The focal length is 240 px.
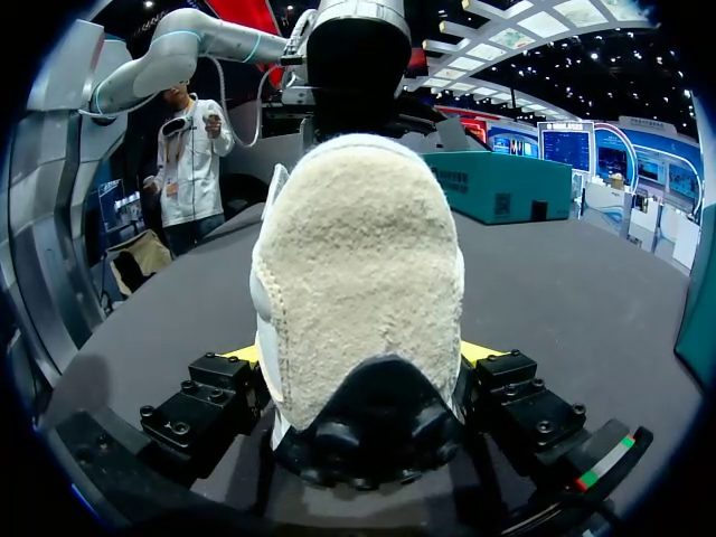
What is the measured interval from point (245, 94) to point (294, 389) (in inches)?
126.60

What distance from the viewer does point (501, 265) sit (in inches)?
9.93

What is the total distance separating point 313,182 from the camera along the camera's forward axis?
6.2 cm

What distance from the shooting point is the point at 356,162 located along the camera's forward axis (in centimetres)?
6.2

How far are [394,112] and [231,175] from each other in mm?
2688

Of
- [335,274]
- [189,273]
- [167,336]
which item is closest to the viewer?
[335,274]

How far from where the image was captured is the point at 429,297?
0.063 meters

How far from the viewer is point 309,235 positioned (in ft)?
0.203

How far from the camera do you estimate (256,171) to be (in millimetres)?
2285

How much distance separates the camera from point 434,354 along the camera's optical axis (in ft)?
0.200

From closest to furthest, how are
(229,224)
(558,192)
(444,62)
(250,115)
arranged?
1. (558,192)
2. (229,224)
3. (250,115)
4. (444,62)

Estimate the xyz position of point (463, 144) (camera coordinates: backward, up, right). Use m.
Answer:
(-0.743, 0.412, 0.368)

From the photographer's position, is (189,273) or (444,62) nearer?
(189,273)

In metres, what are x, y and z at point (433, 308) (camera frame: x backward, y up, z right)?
(-0.063, -0.014, 0.019)

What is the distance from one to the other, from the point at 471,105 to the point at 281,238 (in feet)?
22.315

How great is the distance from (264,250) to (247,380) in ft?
0.165

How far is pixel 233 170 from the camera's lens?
87.86 inches

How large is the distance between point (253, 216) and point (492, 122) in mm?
6320

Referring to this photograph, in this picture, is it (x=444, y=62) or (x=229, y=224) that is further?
(x=444, y=62)

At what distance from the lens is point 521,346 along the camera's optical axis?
0.133m

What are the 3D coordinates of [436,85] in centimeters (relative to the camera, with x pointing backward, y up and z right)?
(-481.6, 452.0, 193.9)

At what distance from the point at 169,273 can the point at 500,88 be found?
7.450 metres

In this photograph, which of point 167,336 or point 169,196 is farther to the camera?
point 169,196
